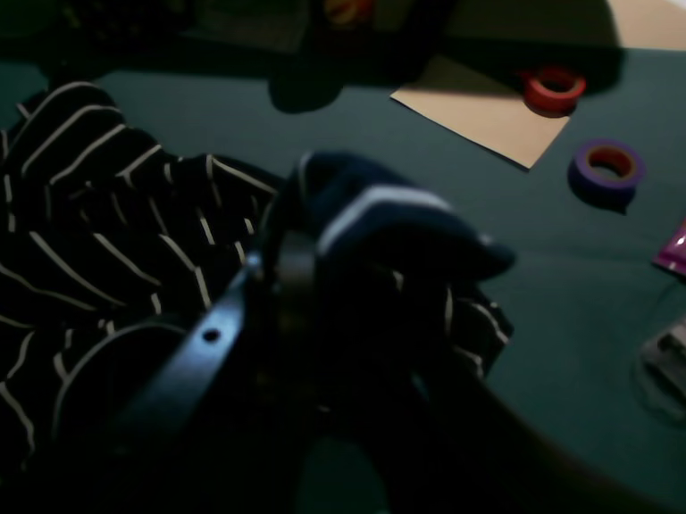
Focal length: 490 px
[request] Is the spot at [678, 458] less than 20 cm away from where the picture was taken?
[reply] No.
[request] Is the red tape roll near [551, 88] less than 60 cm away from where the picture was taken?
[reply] Yes.
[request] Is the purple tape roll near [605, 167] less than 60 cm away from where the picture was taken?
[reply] Yes.
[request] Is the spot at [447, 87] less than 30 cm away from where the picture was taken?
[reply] No.
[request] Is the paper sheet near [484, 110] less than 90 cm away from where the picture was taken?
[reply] Yes.
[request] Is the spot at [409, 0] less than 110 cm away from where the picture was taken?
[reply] Yes.
